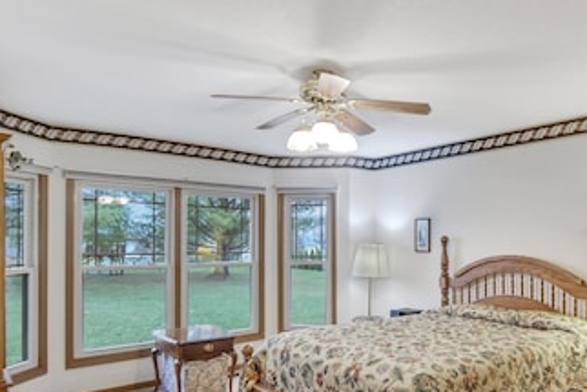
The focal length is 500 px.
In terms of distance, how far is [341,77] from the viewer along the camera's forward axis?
9.68ft

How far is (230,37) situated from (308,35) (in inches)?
15.1

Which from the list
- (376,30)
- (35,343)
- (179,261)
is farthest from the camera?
(179,261)

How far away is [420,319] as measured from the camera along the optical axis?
4.08m

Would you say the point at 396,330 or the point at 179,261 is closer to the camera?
the point at 396,330

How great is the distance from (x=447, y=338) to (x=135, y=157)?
3.43 meters

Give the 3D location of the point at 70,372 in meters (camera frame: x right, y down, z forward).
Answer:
(-1.94, 1.61, 4.81)

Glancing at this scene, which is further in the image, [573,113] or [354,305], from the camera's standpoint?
[354,305]

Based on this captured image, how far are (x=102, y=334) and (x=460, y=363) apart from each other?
3653mm

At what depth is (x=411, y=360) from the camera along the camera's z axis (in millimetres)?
2742

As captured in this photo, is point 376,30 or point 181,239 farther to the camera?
point 181,239

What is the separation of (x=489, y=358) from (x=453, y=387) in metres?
0.43

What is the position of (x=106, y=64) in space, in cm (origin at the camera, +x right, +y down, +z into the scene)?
(-101, -72, 314)

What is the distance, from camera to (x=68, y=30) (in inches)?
106

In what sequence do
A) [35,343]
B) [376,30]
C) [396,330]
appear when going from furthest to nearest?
[35,343] > [396,330] > [376,30]

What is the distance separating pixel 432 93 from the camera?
335 centimetres

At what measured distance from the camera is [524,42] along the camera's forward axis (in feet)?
8.03

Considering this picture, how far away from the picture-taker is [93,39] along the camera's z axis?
2.77 m

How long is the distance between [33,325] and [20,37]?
2721mm

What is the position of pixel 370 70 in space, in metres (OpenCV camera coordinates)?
(0.47, -0.72, 2.93)

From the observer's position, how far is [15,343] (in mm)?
4540

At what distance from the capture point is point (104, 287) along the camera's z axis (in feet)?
16.9

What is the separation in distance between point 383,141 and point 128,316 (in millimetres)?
3073
